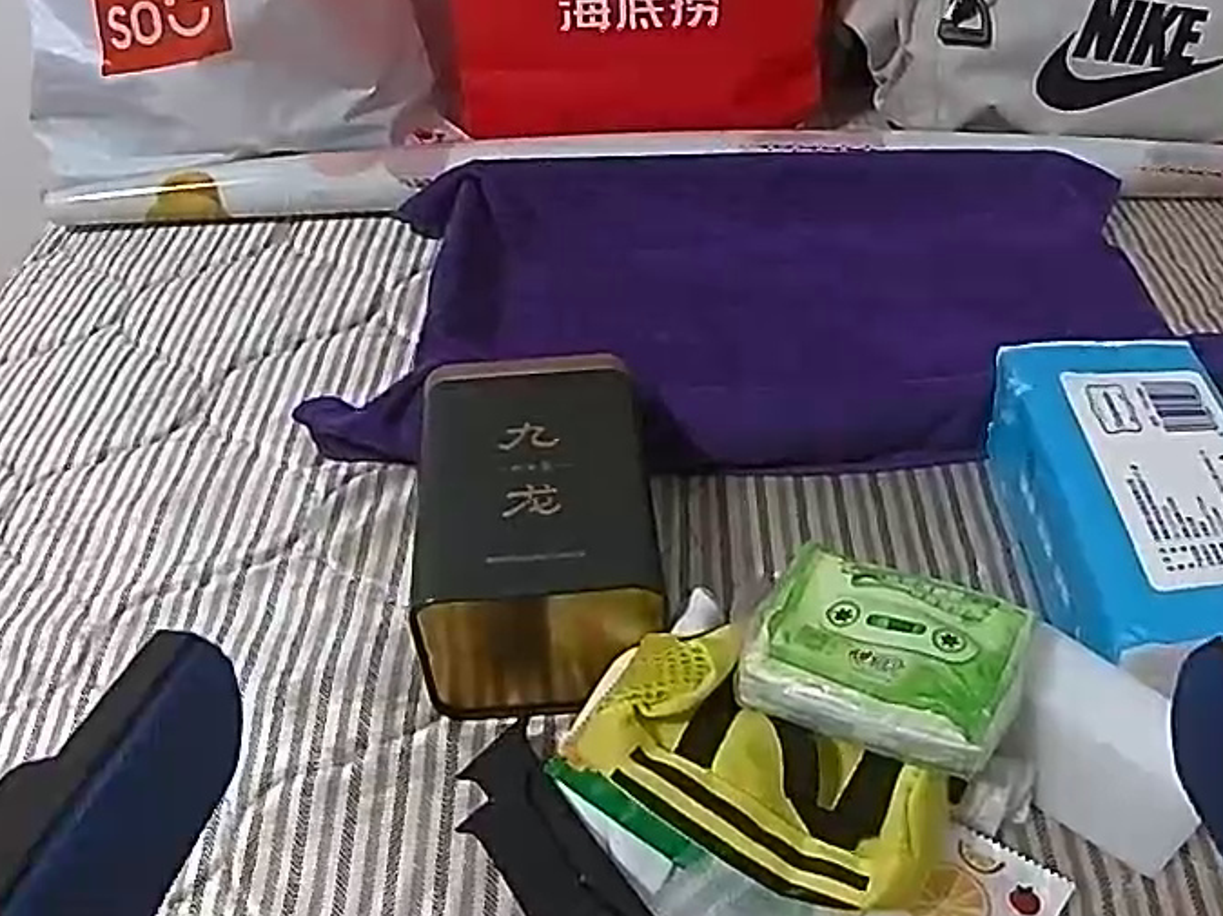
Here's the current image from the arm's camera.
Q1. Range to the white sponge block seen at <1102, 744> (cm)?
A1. 29.9 centimetres

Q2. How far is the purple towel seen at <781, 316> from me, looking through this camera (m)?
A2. 0.546 metres

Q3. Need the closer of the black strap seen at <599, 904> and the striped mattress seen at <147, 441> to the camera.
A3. the black strap

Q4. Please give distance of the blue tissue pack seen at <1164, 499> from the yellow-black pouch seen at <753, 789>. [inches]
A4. 7.0 inches

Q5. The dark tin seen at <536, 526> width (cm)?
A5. 7.9 centimetres

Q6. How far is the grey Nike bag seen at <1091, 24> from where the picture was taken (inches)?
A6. 25.4 inches

